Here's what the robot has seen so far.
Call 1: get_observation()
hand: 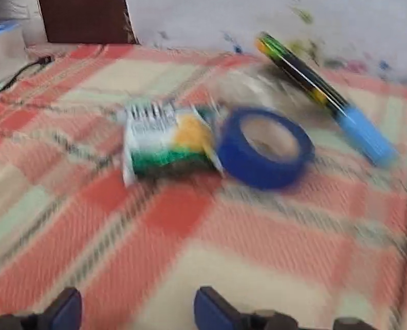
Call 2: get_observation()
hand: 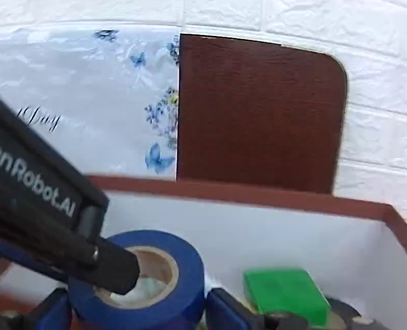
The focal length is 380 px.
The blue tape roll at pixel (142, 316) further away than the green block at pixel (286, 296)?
no

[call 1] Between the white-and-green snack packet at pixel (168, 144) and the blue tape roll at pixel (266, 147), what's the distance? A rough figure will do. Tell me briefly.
56mm

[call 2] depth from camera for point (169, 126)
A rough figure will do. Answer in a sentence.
The depth is 467mm.

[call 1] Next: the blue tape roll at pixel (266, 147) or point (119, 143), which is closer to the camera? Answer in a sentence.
The blue tape roll at pixel (266, 147) is closer.

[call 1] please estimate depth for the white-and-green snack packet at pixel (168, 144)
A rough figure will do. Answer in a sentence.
The camera is 221mm from the white-and-green snack packet at pixel (168, 144).

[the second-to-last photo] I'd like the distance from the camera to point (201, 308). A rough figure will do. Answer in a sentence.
I'd estimate 121mm.

